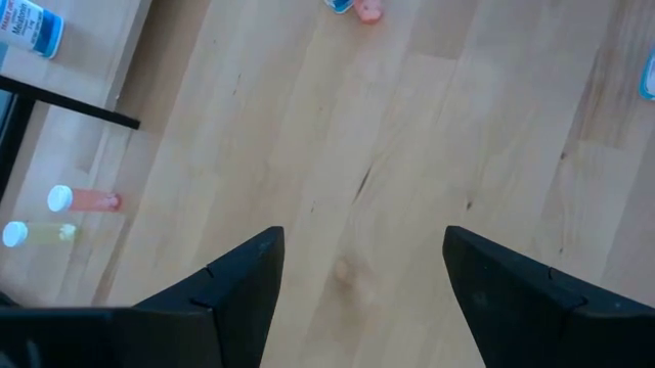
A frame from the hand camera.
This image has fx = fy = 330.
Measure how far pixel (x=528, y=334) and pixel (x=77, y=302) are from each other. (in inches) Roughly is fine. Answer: 19 inches.
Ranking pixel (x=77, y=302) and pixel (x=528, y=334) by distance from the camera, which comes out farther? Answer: Pixel (x=77, y=302).
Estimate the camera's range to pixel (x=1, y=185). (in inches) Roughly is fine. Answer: 18 inches.
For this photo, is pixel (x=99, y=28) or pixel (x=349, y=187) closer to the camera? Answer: Pixel (x=349, y=187).
